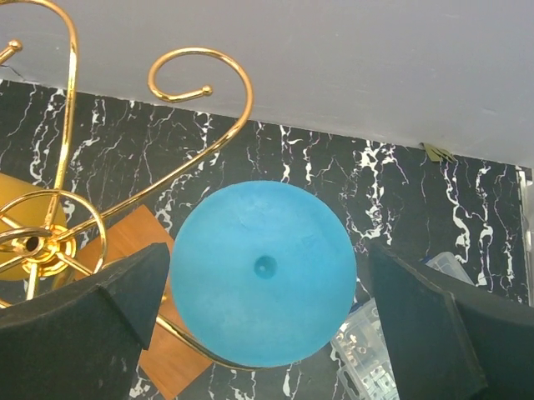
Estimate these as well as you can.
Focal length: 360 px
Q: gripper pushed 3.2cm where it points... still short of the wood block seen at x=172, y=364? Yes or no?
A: Yes
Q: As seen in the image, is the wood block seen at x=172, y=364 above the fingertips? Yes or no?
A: No
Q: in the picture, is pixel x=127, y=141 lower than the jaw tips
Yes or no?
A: No
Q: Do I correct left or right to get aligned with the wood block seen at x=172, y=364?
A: Left
